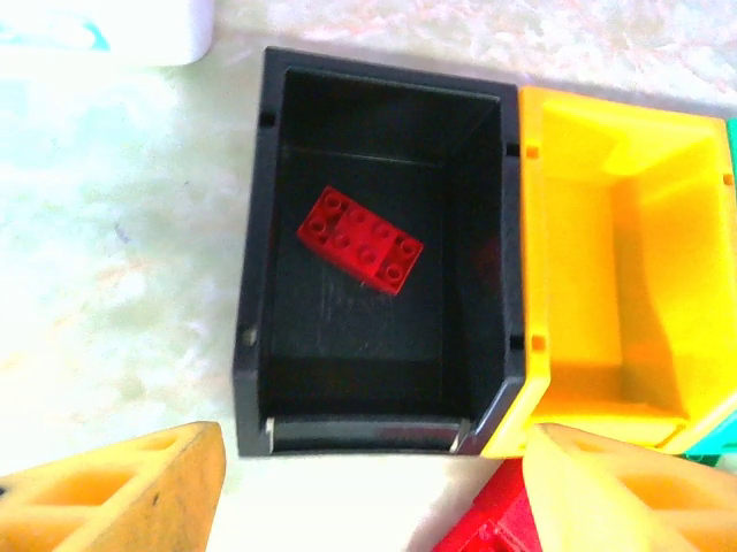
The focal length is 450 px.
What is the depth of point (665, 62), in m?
0.341
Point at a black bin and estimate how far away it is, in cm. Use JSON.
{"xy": [347, 367], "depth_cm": 25.2}
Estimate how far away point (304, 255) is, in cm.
25.9
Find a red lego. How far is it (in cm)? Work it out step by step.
Position in the image: (343, 232)
Opposite edges: (310, 212), (408, 272)
Span in the image = sqrt((408 - 310)^2 + (272 - 212)^2) = 115 px
Real span ≈ 6.3 cm
Depth = focal length * real span / span in the image = 450 * 6.3 / 115 = 24.7 cm
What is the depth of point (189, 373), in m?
0.240
